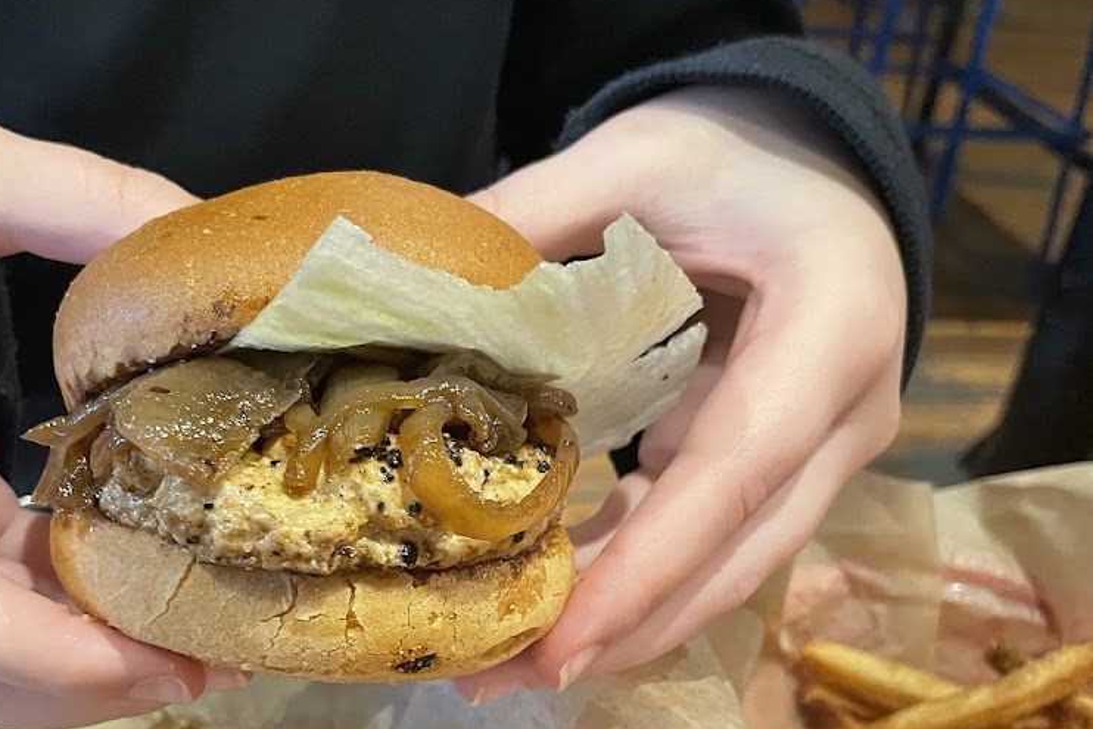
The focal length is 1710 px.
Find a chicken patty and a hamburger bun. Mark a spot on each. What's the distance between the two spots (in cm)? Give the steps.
Chicken patty: at (324, 514), depth ≈ 32.7 cm
Hamburger bun: at (208, 311), depth ≈ 32.9 cm
Difference in the image plane ≈ 4.5 cm
Depth difference = 32.9 - 32.7 = 0.2 cm
Total distance = √(difference in the image plane² + depth difference²) = √(4.5² + 0.2²) = 4.5 cm
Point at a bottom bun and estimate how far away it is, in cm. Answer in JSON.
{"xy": [314, 606], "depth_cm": 33.1}
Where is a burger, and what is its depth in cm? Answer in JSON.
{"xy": [304, 448], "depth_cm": 32.7}
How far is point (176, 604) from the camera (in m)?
0.337
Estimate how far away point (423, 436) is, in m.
0.325
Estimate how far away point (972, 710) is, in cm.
43.5
